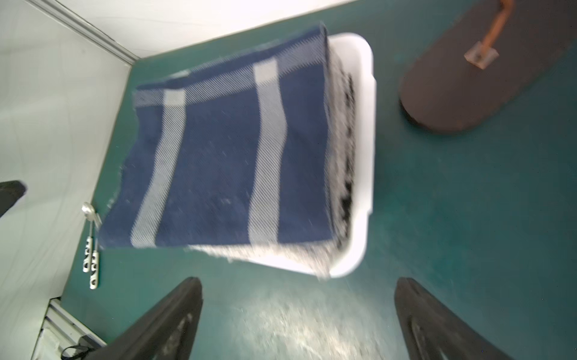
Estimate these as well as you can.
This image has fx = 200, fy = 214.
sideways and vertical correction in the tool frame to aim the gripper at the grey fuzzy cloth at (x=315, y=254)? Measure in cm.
Right by 2.0 cm / down by 6.3 cm
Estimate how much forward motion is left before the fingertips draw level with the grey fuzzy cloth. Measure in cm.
8.5 cm
